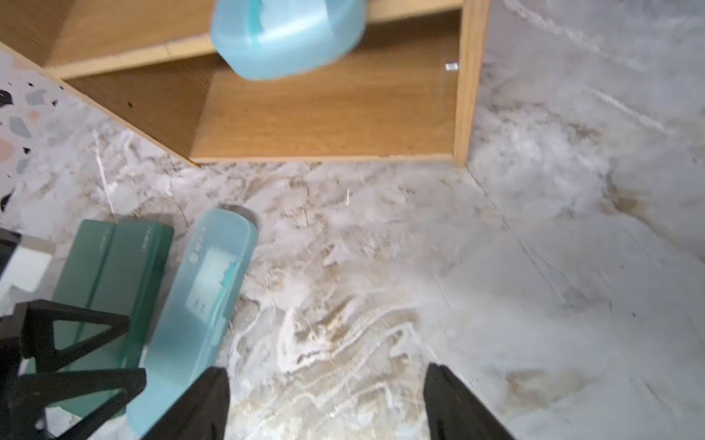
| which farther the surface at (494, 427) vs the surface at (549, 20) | the surface at (549, 20) |
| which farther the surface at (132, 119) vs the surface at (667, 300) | the surface at (132, 119) |
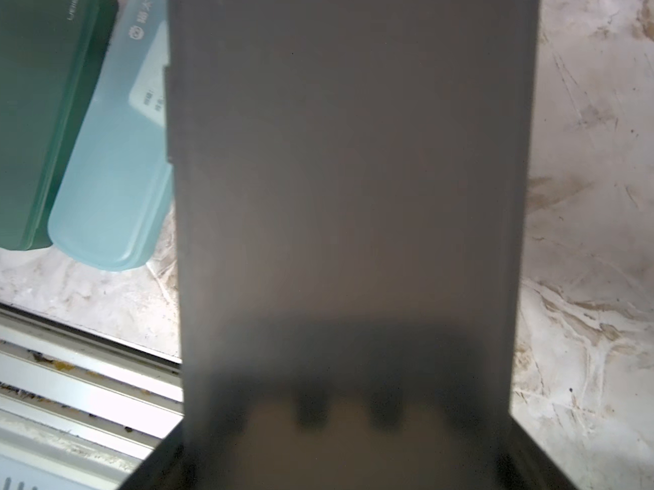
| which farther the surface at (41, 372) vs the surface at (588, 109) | the surface at (41, 372) |
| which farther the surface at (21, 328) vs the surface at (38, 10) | the surface at (21, 328) |
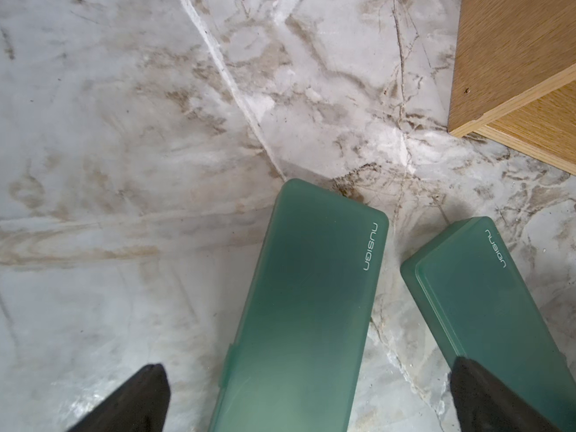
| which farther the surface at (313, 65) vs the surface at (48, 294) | the surface at (313, 65) |
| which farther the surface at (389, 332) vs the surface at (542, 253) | the surface at (542, 253) |
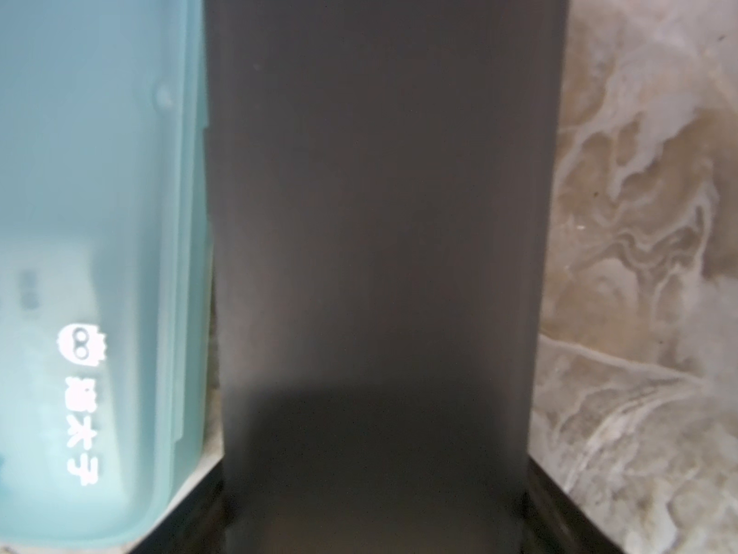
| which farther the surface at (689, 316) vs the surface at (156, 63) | the surface at (689, 316) |
